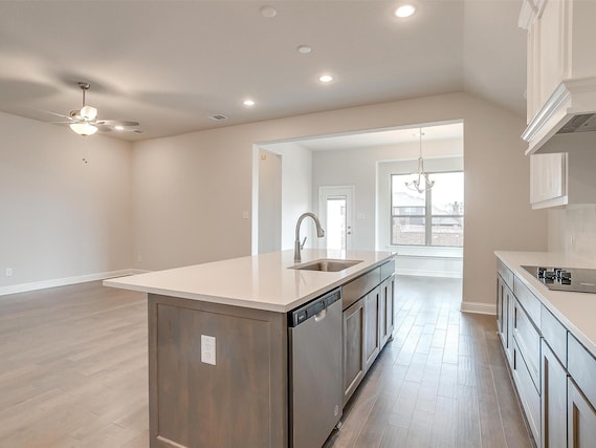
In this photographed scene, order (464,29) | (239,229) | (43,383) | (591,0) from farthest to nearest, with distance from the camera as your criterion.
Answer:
1. (239,229)
2. (464,29)
3. (43,383)
4. (591,0)

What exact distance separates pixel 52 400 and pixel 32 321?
2.21 m

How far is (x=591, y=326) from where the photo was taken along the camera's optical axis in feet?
3.49

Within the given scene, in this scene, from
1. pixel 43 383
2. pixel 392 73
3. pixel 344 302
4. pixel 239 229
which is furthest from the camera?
pixel 239 229

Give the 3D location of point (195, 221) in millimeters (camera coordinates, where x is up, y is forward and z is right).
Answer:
(40, 6559, -1993)

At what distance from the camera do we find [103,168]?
6755mm

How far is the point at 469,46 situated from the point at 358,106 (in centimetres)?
194

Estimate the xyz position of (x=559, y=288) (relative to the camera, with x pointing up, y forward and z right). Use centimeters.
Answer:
(-30, 160, 125)

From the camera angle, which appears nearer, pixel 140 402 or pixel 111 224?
pixel 140 402

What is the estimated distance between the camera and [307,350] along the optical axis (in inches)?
59.7

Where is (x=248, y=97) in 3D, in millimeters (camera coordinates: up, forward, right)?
(1741, 4631, -675)

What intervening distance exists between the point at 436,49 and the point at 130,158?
6.39 metres

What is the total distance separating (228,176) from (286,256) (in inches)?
138

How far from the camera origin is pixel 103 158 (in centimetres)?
675

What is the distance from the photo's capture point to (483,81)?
370cm

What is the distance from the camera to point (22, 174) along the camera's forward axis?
552 centimetres

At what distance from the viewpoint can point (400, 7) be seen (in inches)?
105

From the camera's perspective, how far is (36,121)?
5665 mm

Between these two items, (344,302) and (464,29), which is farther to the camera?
(464,29)

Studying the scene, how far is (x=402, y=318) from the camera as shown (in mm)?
4095

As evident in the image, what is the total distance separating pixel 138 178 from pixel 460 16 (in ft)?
21.5

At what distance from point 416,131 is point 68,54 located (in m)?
5.54

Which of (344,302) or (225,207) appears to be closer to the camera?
(344,302)
